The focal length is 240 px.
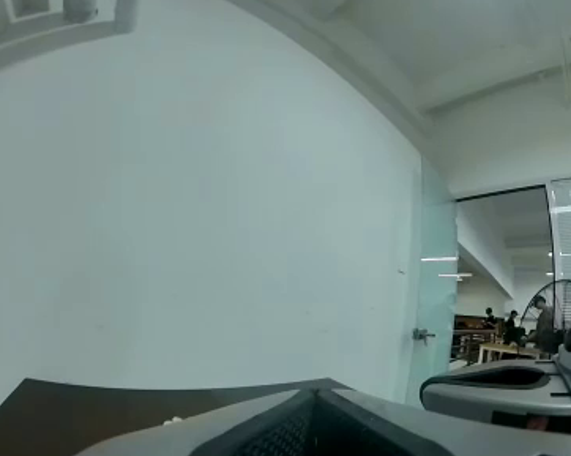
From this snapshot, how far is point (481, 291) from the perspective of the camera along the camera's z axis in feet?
13.186

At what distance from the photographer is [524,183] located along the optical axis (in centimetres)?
170.8

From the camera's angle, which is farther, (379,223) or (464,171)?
(464,171)

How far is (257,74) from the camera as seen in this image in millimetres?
1184

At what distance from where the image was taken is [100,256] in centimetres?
68.3

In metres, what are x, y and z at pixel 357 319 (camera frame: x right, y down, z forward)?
(0.408, 0.518, 1.245)

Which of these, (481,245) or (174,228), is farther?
(481,245)

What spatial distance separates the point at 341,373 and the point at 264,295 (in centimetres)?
64.9

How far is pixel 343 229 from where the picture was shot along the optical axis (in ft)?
4.303

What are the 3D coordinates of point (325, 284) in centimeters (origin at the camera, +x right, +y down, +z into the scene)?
(20.2, 28.5, 116.3)

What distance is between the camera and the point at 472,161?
2247mm

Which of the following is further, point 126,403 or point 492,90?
point 492,90

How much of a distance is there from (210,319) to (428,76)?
3.424 m

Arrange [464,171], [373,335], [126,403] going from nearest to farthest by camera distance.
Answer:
[126,403] → [373,335] → [464,171]

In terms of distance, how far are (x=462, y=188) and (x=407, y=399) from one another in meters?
2.269

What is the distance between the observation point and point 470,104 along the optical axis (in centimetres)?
239.7

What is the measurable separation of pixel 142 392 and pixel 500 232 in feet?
18.839

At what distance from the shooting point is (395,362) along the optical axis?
1.383 metres

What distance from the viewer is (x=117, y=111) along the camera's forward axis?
2.596 feet

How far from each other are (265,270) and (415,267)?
52.74 inches

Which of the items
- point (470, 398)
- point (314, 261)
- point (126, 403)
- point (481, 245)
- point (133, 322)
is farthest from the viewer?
point (481, 245)

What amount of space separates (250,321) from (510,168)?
281.8cm

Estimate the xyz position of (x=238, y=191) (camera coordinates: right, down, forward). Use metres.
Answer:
(-0.193, -0.152, 1.005)
